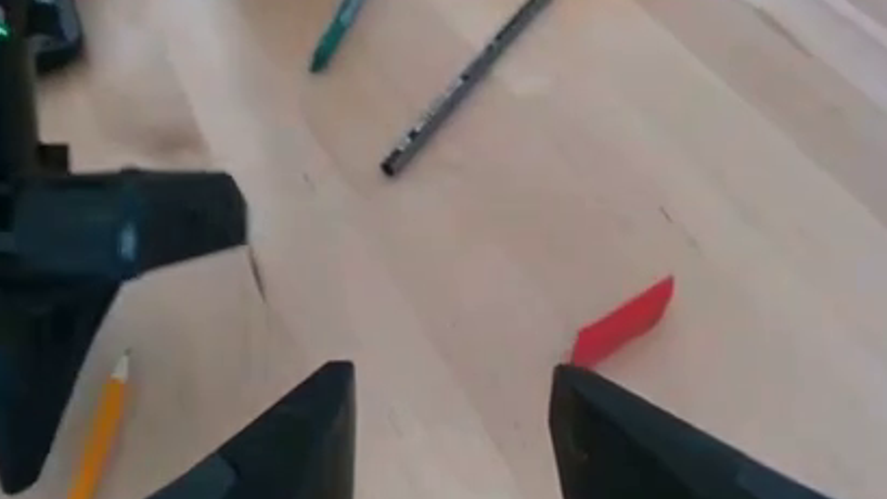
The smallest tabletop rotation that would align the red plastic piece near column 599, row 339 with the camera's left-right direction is 36°.
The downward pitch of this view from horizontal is 54°.
